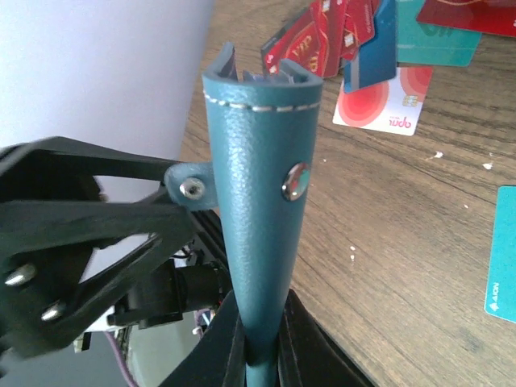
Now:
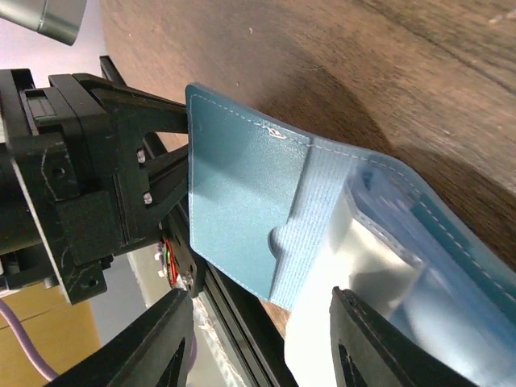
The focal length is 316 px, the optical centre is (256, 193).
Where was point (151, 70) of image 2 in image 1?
hidden
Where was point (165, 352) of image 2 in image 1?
on the gripper
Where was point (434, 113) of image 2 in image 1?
[413, 187]
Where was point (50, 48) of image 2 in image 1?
hidden
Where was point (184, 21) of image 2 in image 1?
hidden
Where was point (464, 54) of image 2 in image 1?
[420, 168]
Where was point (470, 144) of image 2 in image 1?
[427, 196]
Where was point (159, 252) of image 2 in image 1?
[196, 328]
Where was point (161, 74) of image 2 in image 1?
hidden
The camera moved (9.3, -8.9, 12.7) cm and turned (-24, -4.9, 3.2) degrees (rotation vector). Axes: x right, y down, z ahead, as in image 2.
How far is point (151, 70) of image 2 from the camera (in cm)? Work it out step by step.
Match in image 1: hidden, so can't triangulate
Estimated depth ≈ 29.0 cm
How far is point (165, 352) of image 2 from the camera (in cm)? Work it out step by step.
Match in image 1: it moves with the camera, so can't triangulate
Estimated depth ≈ 7.6 cm
